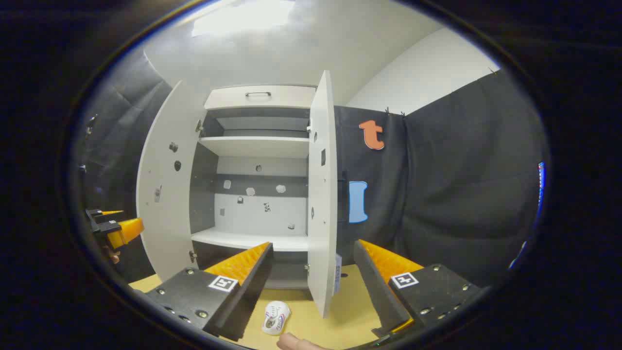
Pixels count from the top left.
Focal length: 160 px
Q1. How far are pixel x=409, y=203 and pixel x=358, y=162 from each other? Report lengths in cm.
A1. 51.2 cm

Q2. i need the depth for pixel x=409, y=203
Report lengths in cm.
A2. 94.1 cm

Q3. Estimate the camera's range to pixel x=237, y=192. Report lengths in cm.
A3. 74.6 cm

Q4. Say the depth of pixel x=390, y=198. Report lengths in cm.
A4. 96.4 cm

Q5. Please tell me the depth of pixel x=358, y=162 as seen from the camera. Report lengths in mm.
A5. 1012 mm

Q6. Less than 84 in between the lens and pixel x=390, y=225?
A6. Yes

